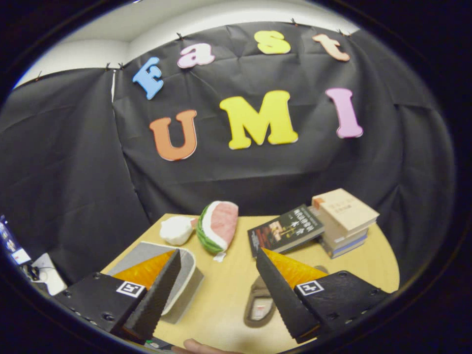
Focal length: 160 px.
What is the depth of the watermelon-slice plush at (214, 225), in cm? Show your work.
Actual size ≈ 15.0 cm
Endpoints: (197, 222), (234, 230)
Size in pixels = √((234 - 197)² + (230 - 222)²) = 38 px
Depth = focal length × actual size / size in pixels = 160 × 15.0 / 38 = 63.2 cm
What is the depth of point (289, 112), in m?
0.651
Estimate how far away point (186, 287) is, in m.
0.335
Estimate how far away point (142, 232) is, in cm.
111.4
